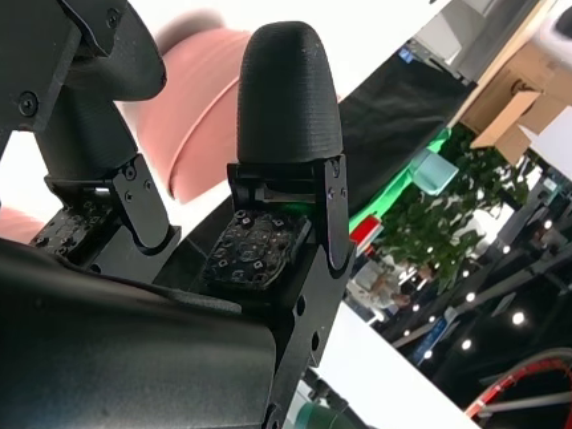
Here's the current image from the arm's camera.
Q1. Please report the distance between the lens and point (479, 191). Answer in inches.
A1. It's about 171.7 inches away.

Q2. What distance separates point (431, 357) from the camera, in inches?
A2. Looks like 231.5 inches.

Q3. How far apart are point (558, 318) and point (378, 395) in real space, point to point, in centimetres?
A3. About 382.3 centimetres.

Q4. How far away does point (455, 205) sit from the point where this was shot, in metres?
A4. Its depth is about 4.270 metres.

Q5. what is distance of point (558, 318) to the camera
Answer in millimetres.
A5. Looks like 5185 millimetres.

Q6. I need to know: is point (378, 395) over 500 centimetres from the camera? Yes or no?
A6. No.

